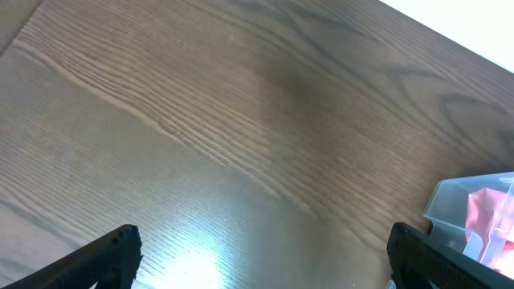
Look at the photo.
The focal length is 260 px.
The lateral move that lines the hand up with the pink garment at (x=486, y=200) is 288mm right.
The forward offset of the pink garment from the gripper's fingertips along the approach axis is 191mm.
